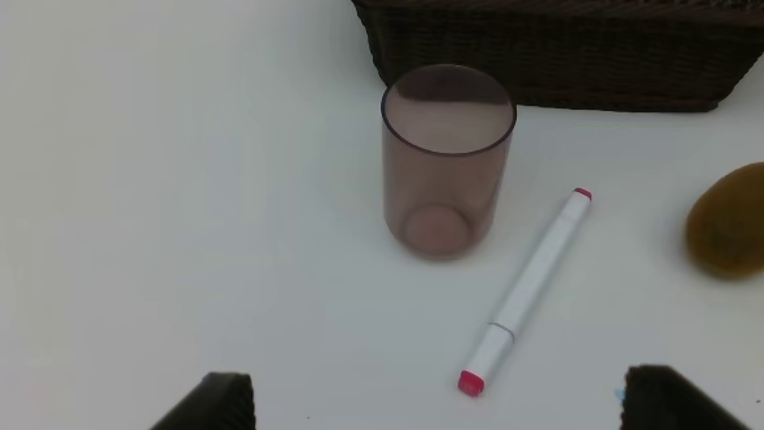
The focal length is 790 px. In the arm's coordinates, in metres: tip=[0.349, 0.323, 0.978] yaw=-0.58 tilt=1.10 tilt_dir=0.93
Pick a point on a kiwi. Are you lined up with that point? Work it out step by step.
Kiwi: at (748, 218)
Where the gripper would land if lowered straight down: below the picture
Offset right in the picture ≈ 0.213 m
Offset up in the picture ≈ 0.228 m
Picture right, in the arm's axes = (cos(yaw), sin(yaw)) = (cos(-0.58), sin(-0.58)) = (0.836, -0.548)
Picture up, in the arm's axes = (-sin(yaw), cos(yaw)) = (0.548, 0.836)
Move = offset right × picture right + offset up × picture up = 0.213 × (0.836, -0.548) + 0.228 × (0.548, 0.836) = (0.303, 0.074) m
New position = tip + move = (0.349, 0.323) + (0.303, 0.074) = (0.652, 0.397) m
Length of the move = √(0.303² + 0.074²) = 0.312 m
Lined up (within 0.02 m)? 0.312 ≥ 0.02, so no
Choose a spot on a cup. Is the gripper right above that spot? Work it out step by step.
Cup: at (445, 161)
Where the gripper would land if lowered straight down: below the picture
Offset right in the picture ≈ 0.031 m
Offset up in the picture ≈ 0.213 m
Picture right, in the arm's axes = (cos(yaw), sin(yaw)) = (cos(-0.58), sin(-0.58)) = (0.836, -0.548)
Picture up, in the arm's axes = (-sin(yaw), cos(yaw)) = (0.548, 0.836)
Move = offset right × picture right + offset up × picture up = 0.031 × (0.836, -0.548) + 0.213 × (0.548, 0.836) = (0.143, 0.161) m
New position = tip + move = (0.349, 0.323) + (0.143, 0.161) = (0.492, 0.484) m
Length of the move = √(0.143² + 0.161²) = 0.215 m
Lined up (within 0.02 m)? 0.215 ≥ 0.02, so no
